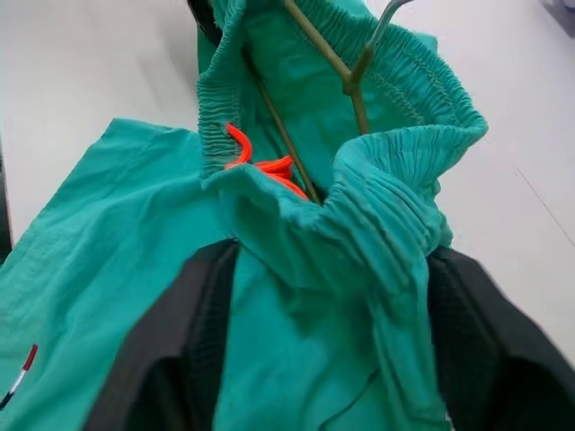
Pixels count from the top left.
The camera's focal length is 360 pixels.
(1) nearer the camera? the spot at pixel (558, 250) or the spot at pixel (216, 263)
Solution: the spot at pixel (216, 263)
(2) Could you estimate how far the spot at pixel (163, 250) is from the camera? Answer in metres.
Solution: 0.201 m
(3) Which one is closer up, the spot at pixel (75, 149) or the spot at pixel (64, 353)?
Solution: the spot at pixel (64, 353)
(4) What's the distance to the spot at pixel (160, 79) from the camera position? Answer in metres.
Solution: 0.253 m
(5) The spot at pixel (216, 263) and the spot at pixel (558, 250): distance? Answer in metres.
Solution: 0.325 m
(6) Estimate depth: the spot at pixel (427, 161). Answer in metres.
Solution: 0.101 m
(7) Distance between the spot at pixel (163, 250) and the spot at pixel (75, 149) please
Answer in metres.
Solution: 0.091 m
